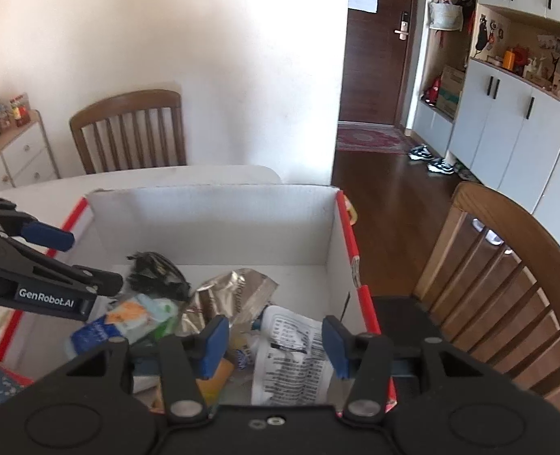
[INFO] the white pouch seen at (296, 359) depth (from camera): 21.3 centimetres
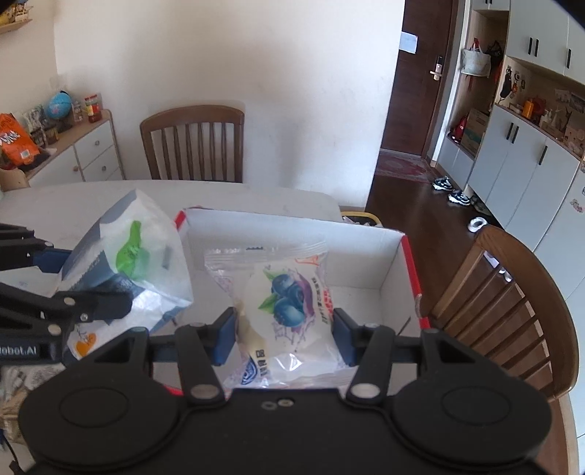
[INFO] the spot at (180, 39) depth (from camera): 79.3 centimetres
